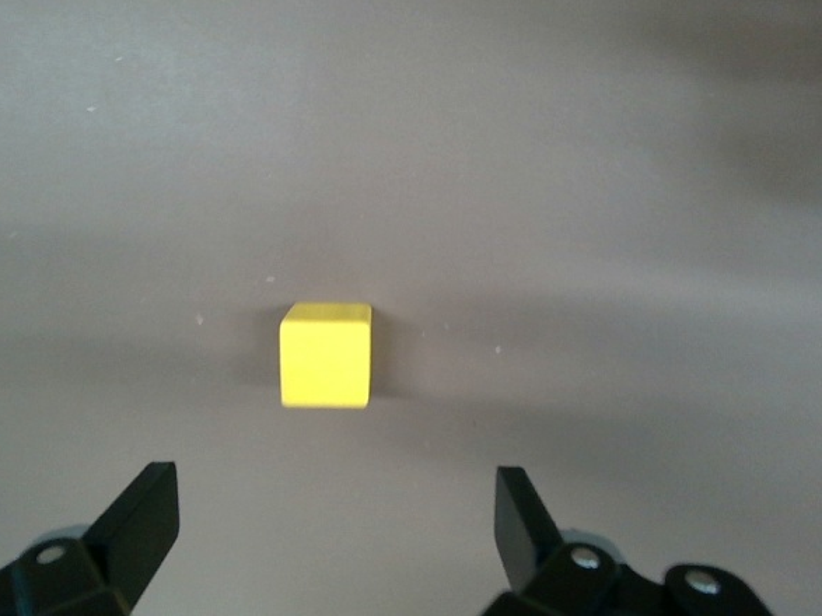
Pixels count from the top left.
1. Current distance from fingertips to the small yellow block at (325, 336)?
(a) 7.4 centimetres
(b) 14.1 centimetres
b
